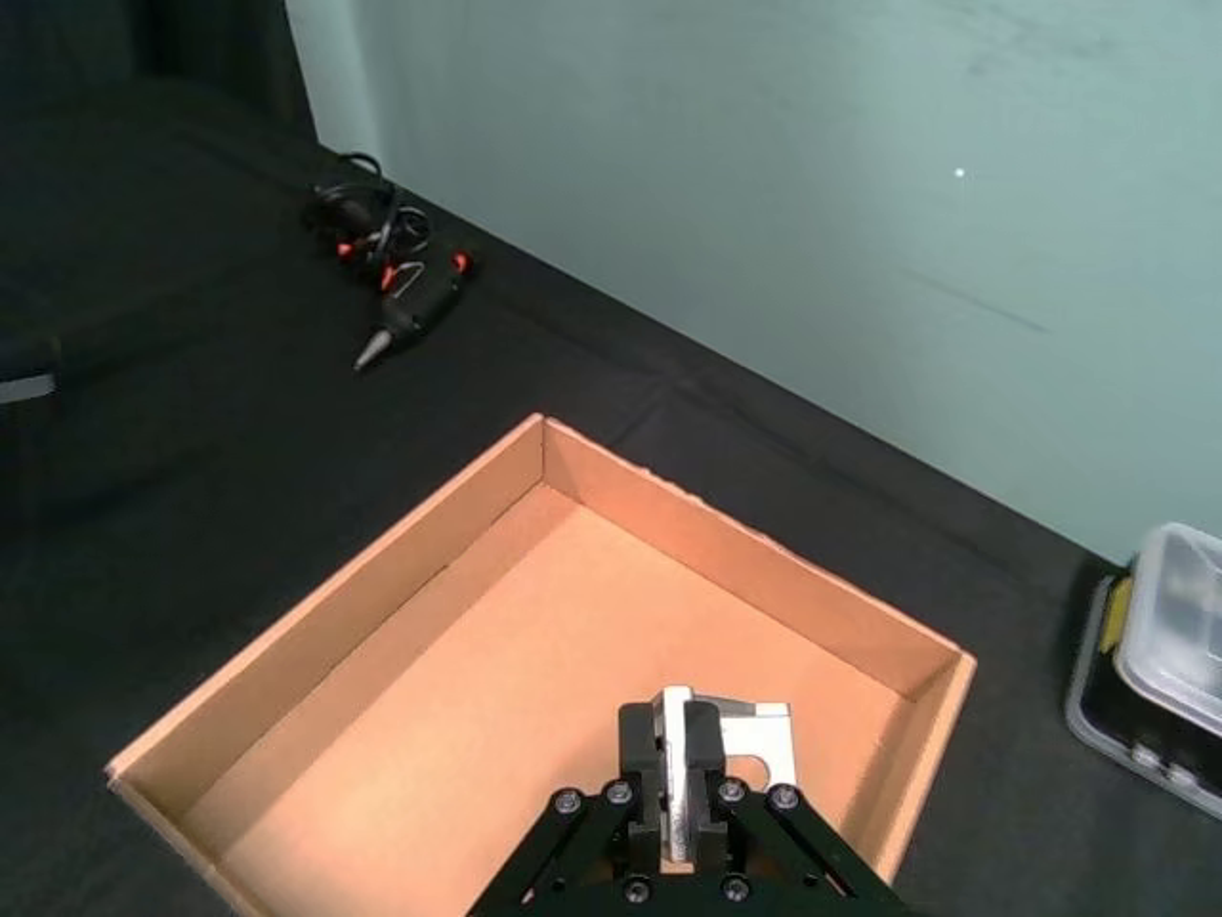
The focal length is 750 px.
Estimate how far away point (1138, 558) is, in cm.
31.0
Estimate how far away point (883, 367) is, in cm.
69.7
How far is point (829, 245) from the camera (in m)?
0.665
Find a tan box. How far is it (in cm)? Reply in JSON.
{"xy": [371, 755], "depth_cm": 26.4}
